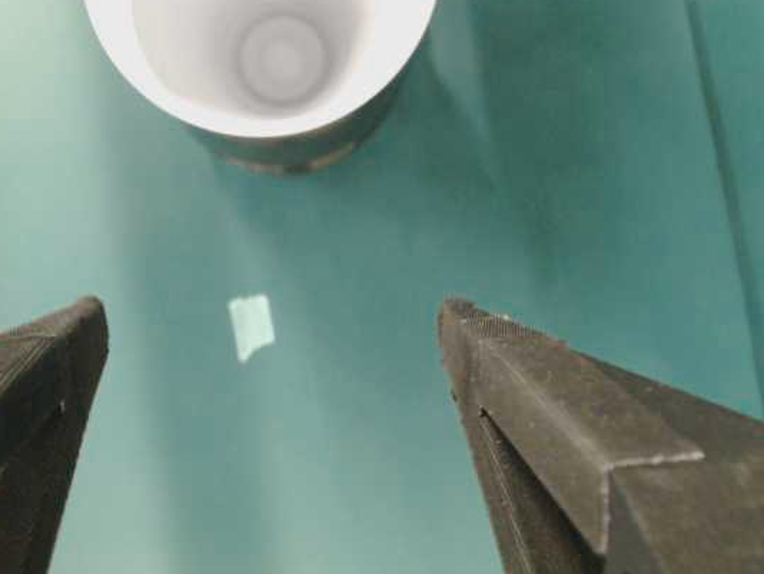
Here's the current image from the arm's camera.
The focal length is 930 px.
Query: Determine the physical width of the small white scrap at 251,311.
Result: 0.013 meters.
